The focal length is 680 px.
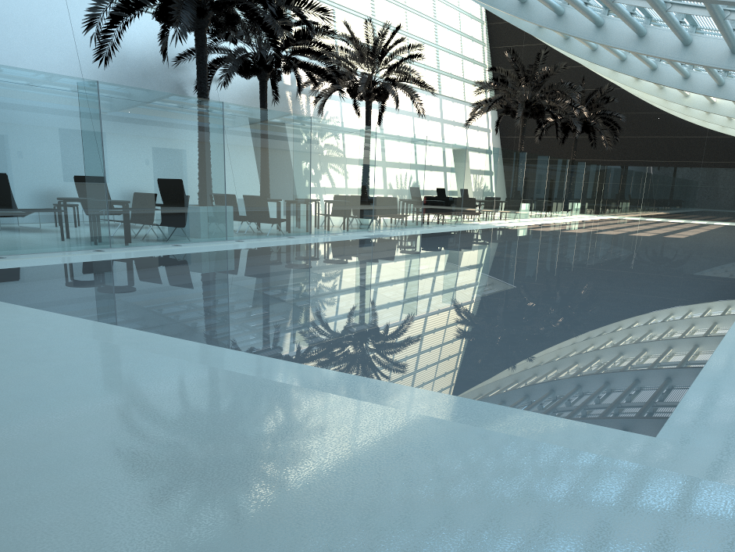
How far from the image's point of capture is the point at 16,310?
6.55m

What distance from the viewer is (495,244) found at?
16843 mm

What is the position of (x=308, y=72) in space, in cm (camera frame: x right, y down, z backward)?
(-182, -622, -2280)

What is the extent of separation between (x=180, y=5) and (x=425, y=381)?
11.0 metres

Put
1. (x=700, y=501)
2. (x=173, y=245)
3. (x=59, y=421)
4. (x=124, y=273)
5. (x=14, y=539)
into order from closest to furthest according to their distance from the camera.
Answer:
(x=14, y=539) → (x=700, y=501) → (x=59, y=421) → (x=124, y=273) → (x=173, y=245)

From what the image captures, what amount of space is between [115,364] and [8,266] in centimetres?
603

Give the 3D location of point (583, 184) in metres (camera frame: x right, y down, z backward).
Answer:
(10.89, -4.52, -35.70)

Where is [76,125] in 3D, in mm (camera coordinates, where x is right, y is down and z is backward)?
(-4604, -2326, -11454)

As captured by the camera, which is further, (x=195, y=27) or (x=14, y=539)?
(x=195, y=27)

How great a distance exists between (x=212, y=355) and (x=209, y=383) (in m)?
0.86

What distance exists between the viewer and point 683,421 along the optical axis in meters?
3.96

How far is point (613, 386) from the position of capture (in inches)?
185

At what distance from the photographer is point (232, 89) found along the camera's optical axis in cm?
2397

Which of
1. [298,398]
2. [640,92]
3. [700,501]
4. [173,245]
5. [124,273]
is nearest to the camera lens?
[700,501]

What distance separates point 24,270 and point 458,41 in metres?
34.1

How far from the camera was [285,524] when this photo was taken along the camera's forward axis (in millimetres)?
2464

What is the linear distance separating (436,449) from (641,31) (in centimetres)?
1439

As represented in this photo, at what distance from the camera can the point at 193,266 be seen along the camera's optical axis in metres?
10.5

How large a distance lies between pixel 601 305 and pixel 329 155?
10.3m

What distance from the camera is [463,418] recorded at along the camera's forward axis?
151 inches

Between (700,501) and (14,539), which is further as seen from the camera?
(700,501)

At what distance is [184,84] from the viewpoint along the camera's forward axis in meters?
22.2

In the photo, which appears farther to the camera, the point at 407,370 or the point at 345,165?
the point at 345,165
